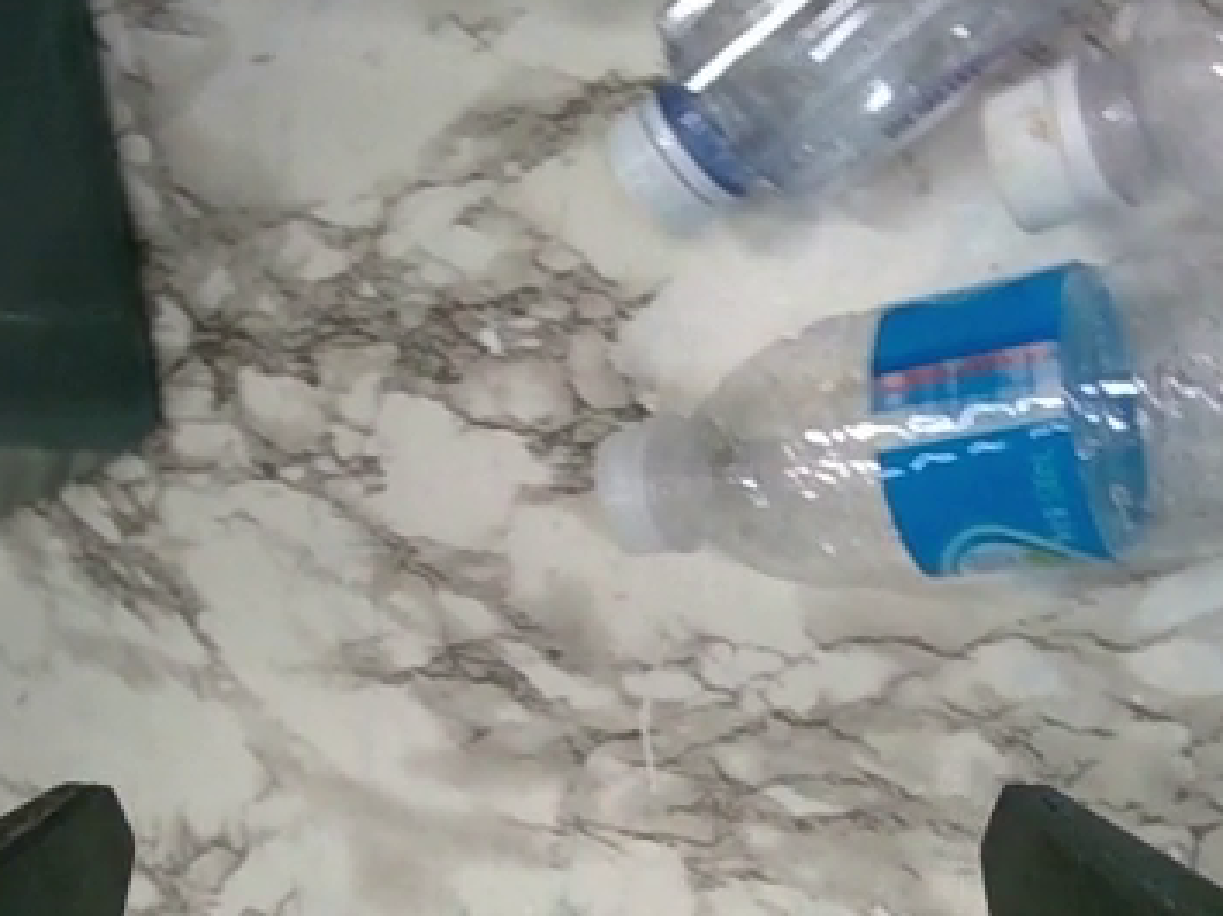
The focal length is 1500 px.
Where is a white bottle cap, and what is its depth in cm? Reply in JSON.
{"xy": [1048, 115], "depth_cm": 29.4}
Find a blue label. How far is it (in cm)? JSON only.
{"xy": [996, 361], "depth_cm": 28.6}
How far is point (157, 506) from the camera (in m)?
0.50
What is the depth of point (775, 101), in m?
0.33
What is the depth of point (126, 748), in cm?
51.7
